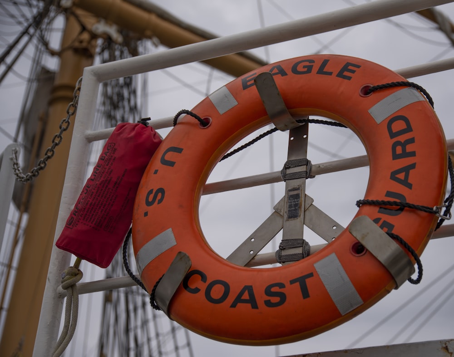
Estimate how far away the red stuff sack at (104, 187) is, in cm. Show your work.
Opposite edges: (147, 125), (80, 259)
Real size ≈ 38.7 cm
Apparent size = √((147 - 80)² + (259 - 125)²) = 150 px
Focal length ≈ 590 px
Distance = focal length × real size / apparent size = 590 × 38.7 / 150 = 152.2 cm
